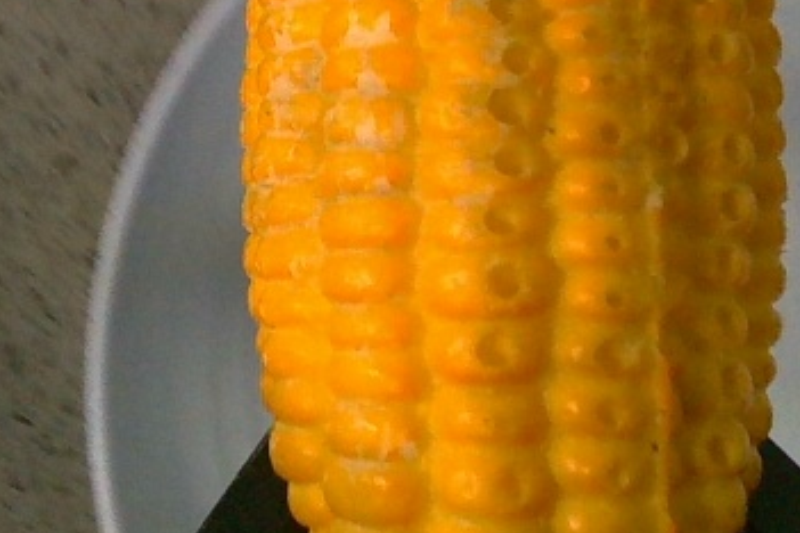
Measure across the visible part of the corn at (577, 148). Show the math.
Real size ≈ 4.3 cm
Edges: (245, 148), (780, 148)
Size in the image = 780 - 245 = 535 px
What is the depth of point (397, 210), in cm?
6.5
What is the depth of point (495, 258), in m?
0.063
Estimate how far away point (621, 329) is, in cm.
6.4
